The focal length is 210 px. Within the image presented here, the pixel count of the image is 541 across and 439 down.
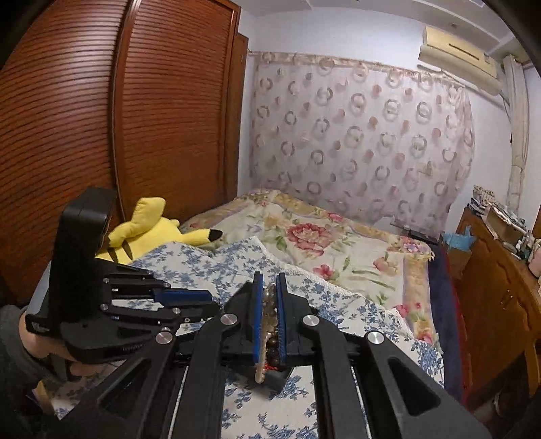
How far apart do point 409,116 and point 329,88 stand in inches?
31.38

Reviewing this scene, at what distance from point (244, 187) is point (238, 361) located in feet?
8.10

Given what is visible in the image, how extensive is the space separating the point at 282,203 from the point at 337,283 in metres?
0.74

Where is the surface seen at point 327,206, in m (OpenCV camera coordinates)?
(0.606, -0.226, 2.093)

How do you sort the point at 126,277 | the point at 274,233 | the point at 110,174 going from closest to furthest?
1. the point at 126,277
2. the point at 110,174
3. the point at 274,233

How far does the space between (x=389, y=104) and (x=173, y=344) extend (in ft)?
6.85

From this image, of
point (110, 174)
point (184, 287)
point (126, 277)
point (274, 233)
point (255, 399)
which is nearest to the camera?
point (126, 277)

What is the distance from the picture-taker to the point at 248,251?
2.640 ft

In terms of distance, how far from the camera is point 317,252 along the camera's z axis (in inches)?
39.84

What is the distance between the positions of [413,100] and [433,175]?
717 millimetres

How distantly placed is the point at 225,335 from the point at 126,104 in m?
0.95

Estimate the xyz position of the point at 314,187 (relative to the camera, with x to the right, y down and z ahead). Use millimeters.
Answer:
(465, -411, 2080)

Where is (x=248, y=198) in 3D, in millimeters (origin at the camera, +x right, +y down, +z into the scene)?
(-140, -204, 1412)

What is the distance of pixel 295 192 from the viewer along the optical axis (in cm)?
219.7

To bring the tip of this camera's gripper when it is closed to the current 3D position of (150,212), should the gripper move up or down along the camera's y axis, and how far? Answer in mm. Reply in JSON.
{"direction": "up", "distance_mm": 88}

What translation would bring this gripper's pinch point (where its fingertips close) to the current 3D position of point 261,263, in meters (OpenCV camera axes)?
(-0.032, 0.097, 0.654)

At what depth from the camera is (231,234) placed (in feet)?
3.32

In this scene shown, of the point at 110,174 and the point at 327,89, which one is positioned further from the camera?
the point at 327,89

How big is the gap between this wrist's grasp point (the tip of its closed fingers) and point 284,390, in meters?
0.21

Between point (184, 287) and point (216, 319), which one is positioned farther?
point (184, 287)

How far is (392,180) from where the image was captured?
1.67m

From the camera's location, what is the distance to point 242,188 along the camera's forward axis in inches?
97.63

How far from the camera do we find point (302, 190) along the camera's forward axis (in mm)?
2154

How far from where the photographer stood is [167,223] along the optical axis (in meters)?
0.71

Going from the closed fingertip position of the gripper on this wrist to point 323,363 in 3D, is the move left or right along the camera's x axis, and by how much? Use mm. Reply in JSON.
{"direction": "right", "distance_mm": 17}

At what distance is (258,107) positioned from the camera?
6.481 feet

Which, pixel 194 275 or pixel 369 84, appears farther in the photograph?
pixel 369 84
